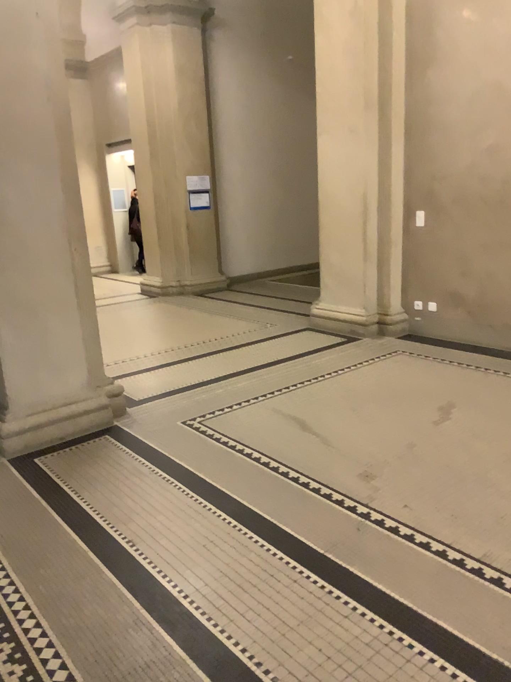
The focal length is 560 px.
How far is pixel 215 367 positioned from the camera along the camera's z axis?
15.8 feet

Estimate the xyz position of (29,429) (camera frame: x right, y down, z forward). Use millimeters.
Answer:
(-1411, 598, 3518)

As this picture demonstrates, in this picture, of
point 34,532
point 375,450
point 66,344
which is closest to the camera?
point 34,532

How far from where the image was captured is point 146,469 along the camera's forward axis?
3.19 meters

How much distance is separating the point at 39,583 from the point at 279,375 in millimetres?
2651

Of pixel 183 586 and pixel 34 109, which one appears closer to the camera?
pixel 183 586

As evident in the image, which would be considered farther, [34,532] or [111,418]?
[111,418]

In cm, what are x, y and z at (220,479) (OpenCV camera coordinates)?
(-18, 78, 301)

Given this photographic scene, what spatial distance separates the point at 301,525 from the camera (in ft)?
8.38

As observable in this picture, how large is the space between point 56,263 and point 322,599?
254cm

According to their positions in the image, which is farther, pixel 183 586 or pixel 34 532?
pixel 34 532

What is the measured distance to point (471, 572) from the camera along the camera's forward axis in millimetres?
2166

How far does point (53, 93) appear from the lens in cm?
332

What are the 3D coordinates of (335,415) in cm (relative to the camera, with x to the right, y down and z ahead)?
(54, 55, 376)

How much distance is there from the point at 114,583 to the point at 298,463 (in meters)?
1.24

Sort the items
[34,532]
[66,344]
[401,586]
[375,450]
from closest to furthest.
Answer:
[401,586] → [34,532] → [375,450] → [66,344]

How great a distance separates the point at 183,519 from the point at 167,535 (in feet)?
0.47

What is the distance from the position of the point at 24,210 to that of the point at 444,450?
112 inches

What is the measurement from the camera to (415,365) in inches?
183

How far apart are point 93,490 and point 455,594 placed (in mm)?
1823

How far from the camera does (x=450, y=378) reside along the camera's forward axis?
4.35 meters

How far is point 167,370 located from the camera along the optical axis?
4.82 meters

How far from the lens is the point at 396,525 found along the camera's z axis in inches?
99.2
